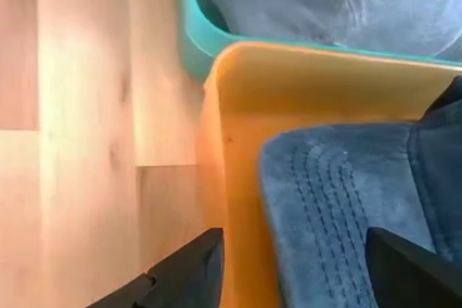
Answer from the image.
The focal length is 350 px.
Taken left-right from the claw, the orange bin at pixel (235, 157) is located 2.9 cm to the left.
The estimated depth of the orange bin at pixel (235, 157) from the camera is 19.5 cm.
